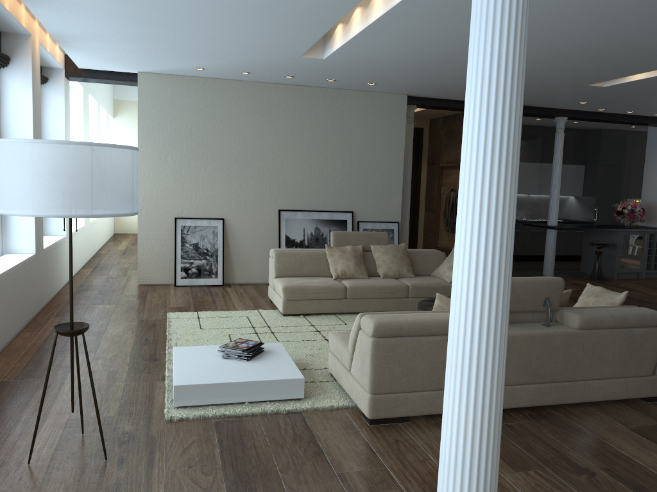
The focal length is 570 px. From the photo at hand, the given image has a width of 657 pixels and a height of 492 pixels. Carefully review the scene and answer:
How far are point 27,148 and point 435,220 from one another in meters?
9.95

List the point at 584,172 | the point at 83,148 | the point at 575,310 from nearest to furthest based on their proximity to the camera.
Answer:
the point at 83,148
the point at 575,310
the point at 584,172

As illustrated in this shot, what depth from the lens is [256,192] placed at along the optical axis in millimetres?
8489

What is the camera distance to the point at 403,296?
690 cm

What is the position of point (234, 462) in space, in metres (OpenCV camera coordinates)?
(-0.52, 1.21, 3.17)

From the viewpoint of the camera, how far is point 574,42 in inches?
215

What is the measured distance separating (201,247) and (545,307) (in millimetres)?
5359

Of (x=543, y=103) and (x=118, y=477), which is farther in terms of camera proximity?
(x=543, y=103)

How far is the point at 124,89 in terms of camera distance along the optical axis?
579 inches

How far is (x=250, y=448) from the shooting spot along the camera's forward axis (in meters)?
3.35

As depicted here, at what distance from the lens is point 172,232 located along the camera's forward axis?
8.23m

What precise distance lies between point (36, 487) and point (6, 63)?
15.5 ft

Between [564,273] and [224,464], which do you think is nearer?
[224,464]

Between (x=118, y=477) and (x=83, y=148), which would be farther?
(x=118, y=477)

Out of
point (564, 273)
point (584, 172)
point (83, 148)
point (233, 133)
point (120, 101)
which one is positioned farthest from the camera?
point (120, 101)

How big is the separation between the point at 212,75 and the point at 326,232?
281cm

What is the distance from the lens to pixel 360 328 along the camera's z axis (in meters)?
3.92

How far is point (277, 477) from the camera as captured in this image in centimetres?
303

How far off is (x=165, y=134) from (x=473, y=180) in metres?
7.12

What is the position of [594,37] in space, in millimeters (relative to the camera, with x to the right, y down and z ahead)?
(2450, -1924, 5242)

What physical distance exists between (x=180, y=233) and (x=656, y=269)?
879 centimetres

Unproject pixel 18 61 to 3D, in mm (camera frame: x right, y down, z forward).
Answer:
(-3256, -1947, 5985)

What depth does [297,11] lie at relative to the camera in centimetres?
478
